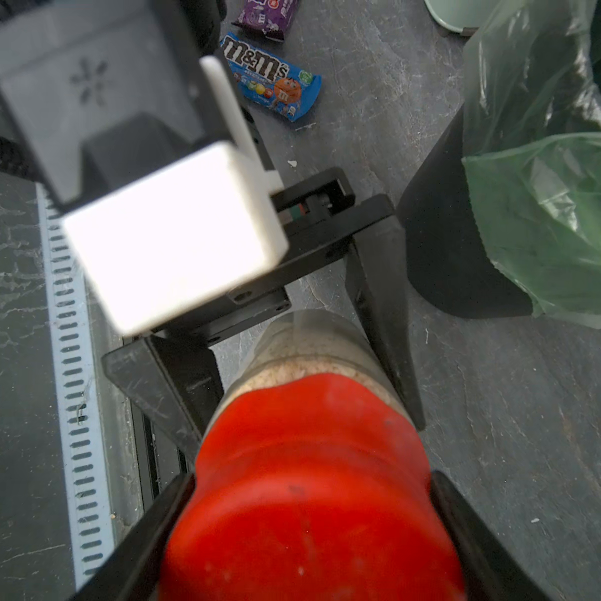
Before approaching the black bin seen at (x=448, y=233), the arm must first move 0.11m right and 0.02m up.
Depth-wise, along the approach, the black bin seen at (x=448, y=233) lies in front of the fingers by 0.19m.
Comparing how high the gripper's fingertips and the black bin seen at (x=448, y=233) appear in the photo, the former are lower.
